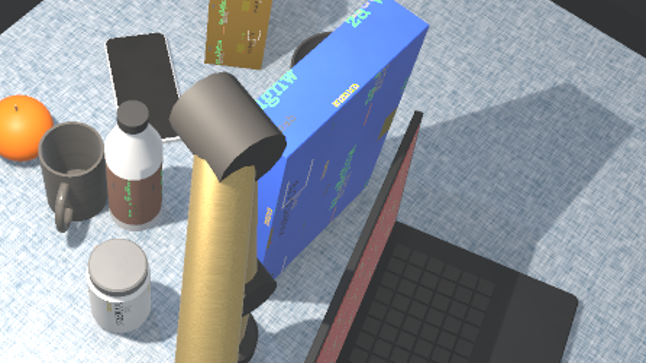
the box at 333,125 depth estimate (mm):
818
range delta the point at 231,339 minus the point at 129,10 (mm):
-580
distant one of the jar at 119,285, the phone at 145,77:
phone
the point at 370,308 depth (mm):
1007
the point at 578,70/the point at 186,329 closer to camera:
point at 186,329
